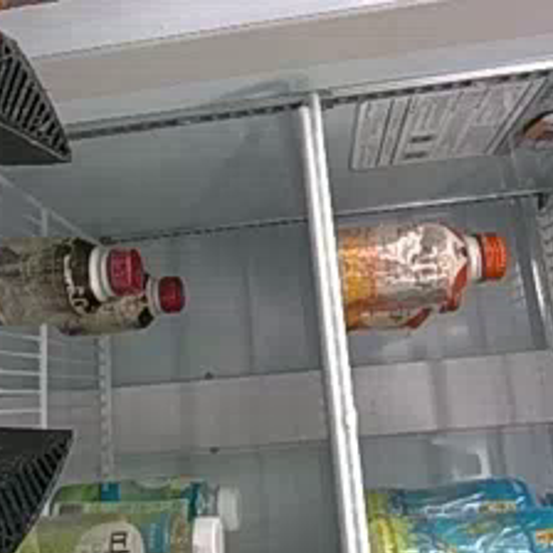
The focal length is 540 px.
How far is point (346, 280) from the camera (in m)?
0.401
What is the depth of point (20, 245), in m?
0.417
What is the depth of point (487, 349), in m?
0.668
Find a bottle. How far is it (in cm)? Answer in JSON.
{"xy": [40, 280], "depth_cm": 40.3}
